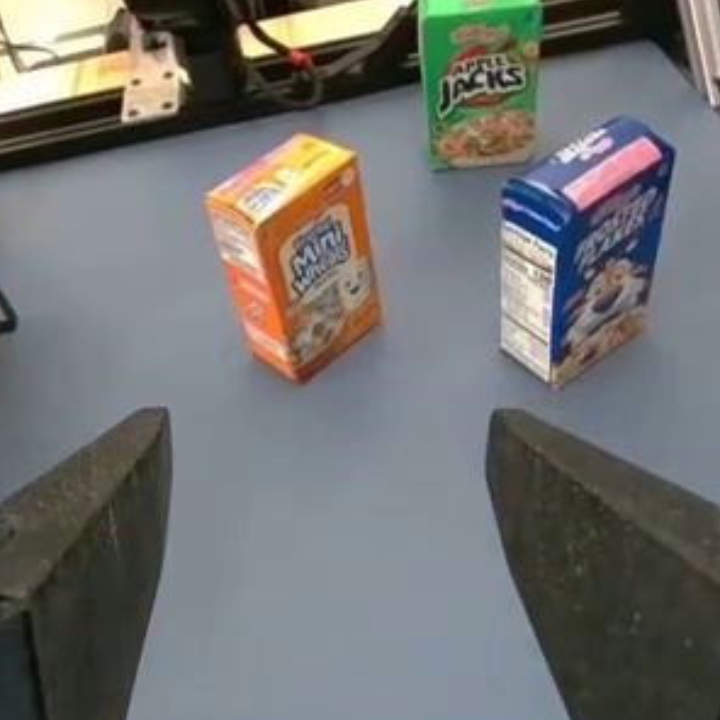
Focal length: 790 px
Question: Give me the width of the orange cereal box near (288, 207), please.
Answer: 8.1 cm.

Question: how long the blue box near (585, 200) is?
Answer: 13.4 cm.

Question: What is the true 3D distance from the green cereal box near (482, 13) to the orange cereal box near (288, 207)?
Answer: 20.5 cm.

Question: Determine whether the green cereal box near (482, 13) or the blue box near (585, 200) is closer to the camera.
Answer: The blue box.

